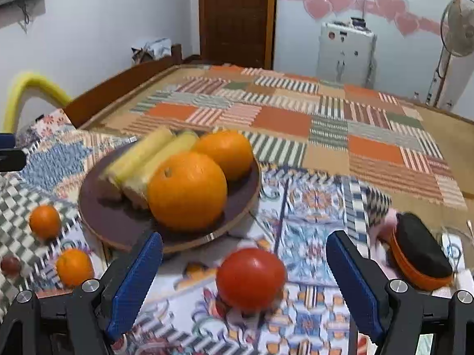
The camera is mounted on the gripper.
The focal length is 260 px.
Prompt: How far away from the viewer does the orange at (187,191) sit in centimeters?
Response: 18.0 cm

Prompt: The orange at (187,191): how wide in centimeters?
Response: 6.1 cm

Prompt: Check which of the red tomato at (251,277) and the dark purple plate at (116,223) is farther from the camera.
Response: the dark purple plate

